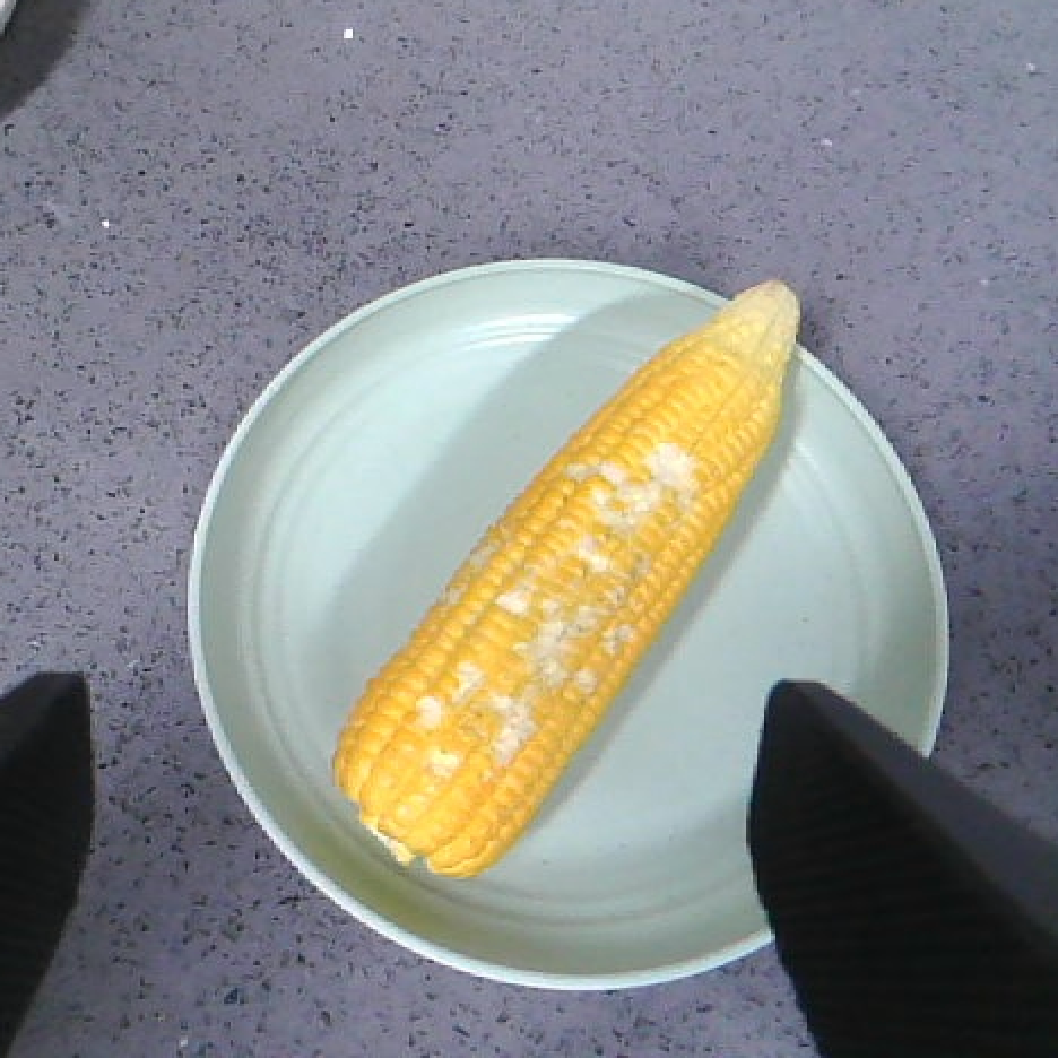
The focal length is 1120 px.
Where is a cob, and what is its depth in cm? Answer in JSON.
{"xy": [570, 595], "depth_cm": 25.7}
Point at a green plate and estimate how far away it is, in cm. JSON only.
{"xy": [369, 473], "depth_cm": 31.7}
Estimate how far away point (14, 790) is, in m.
0.09
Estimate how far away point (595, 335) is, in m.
0.33
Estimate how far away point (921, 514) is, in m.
0.30
